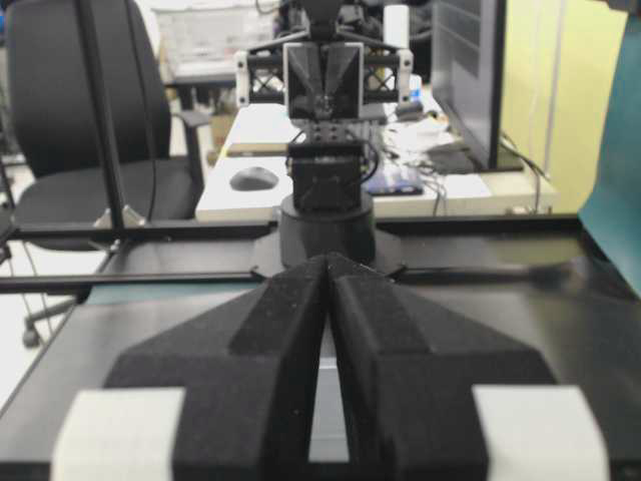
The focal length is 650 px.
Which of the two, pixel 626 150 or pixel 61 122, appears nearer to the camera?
pixel 626 150

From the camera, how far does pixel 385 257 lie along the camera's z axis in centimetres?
78.1

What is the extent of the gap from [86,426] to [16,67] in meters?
1.91

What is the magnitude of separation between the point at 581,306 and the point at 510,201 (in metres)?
0.48

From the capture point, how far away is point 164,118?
1856 millimetres

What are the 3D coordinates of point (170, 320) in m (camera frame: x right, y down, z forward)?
(-0.155, 0.075, 0.693)

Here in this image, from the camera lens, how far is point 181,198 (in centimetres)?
173.1

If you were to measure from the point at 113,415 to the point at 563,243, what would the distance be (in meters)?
0.85

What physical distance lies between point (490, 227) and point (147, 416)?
85.1cm

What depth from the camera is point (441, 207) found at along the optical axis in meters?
1.14

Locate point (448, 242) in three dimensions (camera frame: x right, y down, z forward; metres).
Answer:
(0.172, -0.010, 0.854)

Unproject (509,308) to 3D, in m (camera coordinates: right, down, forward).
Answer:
(0.209, 0.064, 0.707)

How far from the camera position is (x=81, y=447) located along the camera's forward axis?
0.07 m

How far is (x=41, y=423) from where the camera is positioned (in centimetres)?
55.6

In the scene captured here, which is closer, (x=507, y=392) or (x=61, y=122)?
(x=507, y=392)

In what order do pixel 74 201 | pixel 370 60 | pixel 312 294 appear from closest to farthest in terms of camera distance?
pixel 312 294 < pixel 370 60 < pixel 74 201

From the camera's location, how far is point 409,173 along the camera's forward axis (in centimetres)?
122.0

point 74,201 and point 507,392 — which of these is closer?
point 507,392

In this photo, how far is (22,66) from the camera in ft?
5.72

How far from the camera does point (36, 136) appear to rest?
1822mm

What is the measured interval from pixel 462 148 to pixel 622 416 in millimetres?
894

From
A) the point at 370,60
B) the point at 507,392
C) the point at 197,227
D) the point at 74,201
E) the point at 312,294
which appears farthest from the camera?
the point at 74,201
